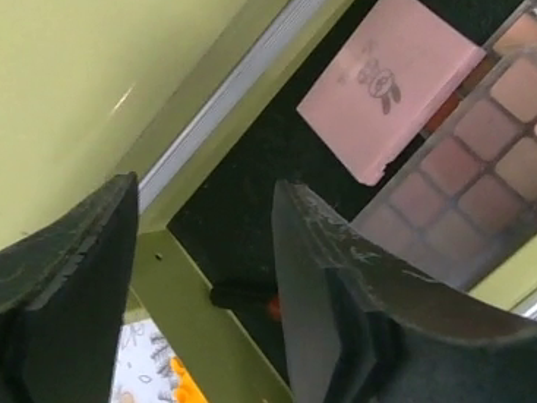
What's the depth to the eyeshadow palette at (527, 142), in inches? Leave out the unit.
9.2

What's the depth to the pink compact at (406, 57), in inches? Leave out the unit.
10.4

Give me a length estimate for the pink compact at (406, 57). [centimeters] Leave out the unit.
7.2

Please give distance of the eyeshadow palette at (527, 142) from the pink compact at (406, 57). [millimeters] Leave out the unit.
58

